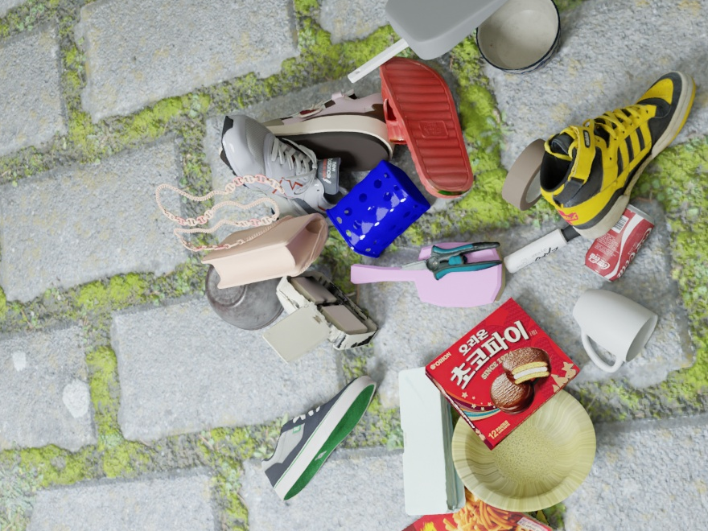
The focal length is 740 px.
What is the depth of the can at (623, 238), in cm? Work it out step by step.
Edge pixels: (640, 209), (597, 273)
True size parallel to the image plane ≈ 10.0 cm
Apparent size = √((640 - 597)² + (273 - 209)²) = 77 px
Depth = focal length · true size / apparent size = 740 · 10.0 / 77 = 96.1 cm
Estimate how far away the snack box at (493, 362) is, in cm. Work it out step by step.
Edge pixels: (456, 411), (546, 333)
True size parallel to the image plane ≈ 15.7 cm
Apparent size = √((546 - 456)² + (411 - 333)²) = 119 px
Depth = focal length · true size / apparent size = 740 · 15.7 / 119 = 97.6 cm
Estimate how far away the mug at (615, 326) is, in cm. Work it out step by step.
Edge pixels: (573, 307), (643, 348)
True size parallel to the image plane ≈ 10.5 cm
Apparent size = √((643 - 573)² + (348 - 307)²) = 81 px
Depth = focal length · true size / apparent size = 740 · 10.5 / 81 = 95.9 cm
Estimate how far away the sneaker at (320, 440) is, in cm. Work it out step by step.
Edge pixels: (366, 375), (273, 489)
True size parallel to the image plane ≈ 21.8 cm
Apparent size = √((366 - 273)² + (489 - 375)²) = 147 px
Depth = focal length · true size / apparent size = 740 · 21.8 / 147 = 109.7 cm
